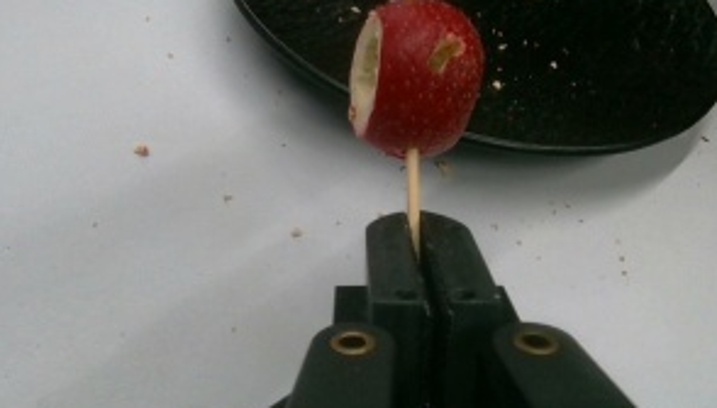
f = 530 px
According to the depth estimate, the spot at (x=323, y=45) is 185 mm from the camera.
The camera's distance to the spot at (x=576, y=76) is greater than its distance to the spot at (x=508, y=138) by 45 mm.
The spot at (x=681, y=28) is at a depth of 226 mm.
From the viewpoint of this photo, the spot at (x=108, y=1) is 210 mm away.
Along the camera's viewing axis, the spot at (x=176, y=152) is 169 mm out.
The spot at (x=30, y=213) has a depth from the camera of 148 mm.
